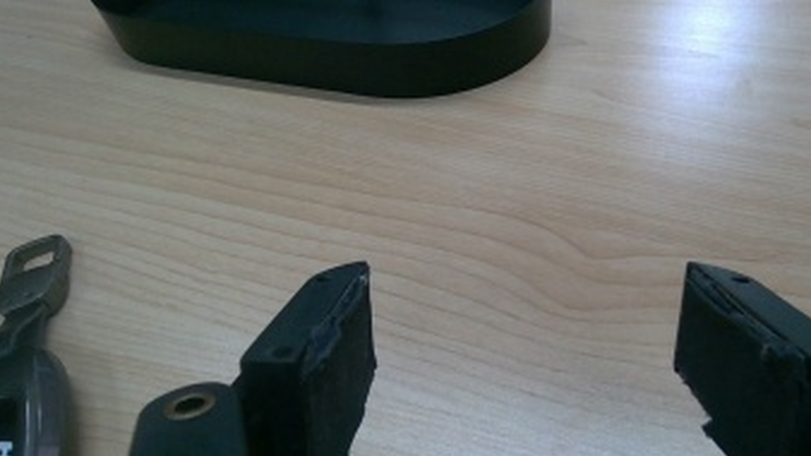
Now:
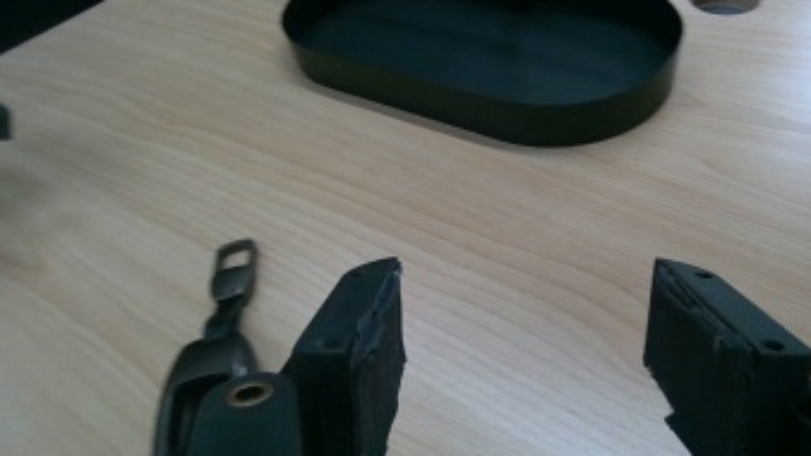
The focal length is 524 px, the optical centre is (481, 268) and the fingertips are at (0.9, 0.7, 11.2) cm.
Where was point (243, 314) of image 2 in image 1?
[50, 326]
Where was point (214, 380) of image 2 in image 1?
[2, 407]
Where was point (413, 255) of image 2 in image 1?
[280, 224]
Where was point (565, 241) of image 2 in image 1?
[460, 185]
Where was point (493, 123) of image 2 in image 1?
[363, 78]
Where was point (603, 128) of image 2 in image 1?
[486, 70]
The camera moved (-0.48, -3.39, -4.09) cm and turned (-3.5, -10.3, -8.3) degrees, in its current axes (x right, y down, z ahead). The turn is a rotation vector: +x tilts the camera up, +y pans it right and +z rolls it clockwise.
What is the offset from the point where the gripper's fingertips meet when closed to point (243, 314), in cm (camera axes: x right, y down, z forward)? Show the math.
Match in image 1: (50, 326)
Lens distortion: small
Without the rotation = (50, 326) rotated by (3.5, 10.3, 8.3) degrees = (188, 240)
Shift in y = 240 - 314 = -74 px
Pixels from centre = 240 - 268 = -28 px
Depth = (focal length * move down - pixels from centre * move ahead) / shift = (524 * (-3.39) - (-28) * (-4.09)) / (-74) = (-1776.36 - 114.52) / (-74) = -1890.88 / (-74) = 25.6 cm
Right of the camera = (x - centre x) * depth / focal length = (243 - 481) * 25.6 / 524 = -11.6 cm
Down from the camera = (y - centre y) * depth / focal length = (314 - 268) * 25.6 / 524 = 2.2 cm
Offset = (right, down, depth) - fingertips = (-11.6, 2.2, 25.6) - (0.9, 0.7, 11.2) = (-12.5, 1.5, 14.4) cm
Between the fingers? no
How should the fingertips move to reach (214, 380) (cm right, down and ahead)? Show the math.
Match in image 1: (2, 407)
Lens distortion: small
Without the rotation = (2, 407) rotated by (3.5, 10.3, 8.3) degrees = (145, 303)
Shift in y = 303 - 380 = -77 px
Pixels from centre = 303 - 268 = 35 px
Depth = (focal length * move down - pixels from centre * move ahead) / shift = (524 * (-3.39) - 35 * (-4.09)) / (-77) = (-1776.36 - (-143.15)) / (-77) = -1633.21 / (-77) = 21.2 cm
Right of the camera = (x - centre x) * depth / focal length = (214 - 481) * 21.2 / 524 = -10.8 cm
Down from the camera = (y - centre y) * depth / focal length = (380 - 268) * 21.2 / 524 = 4.5 cm
Offset = (right, down, depth) - fingertips = (-10.8, 4.5, 21.2) - (0.9, 0.7, 11.2) = (-11.7, 3.8, 10.0) cm
Between the fingers? no
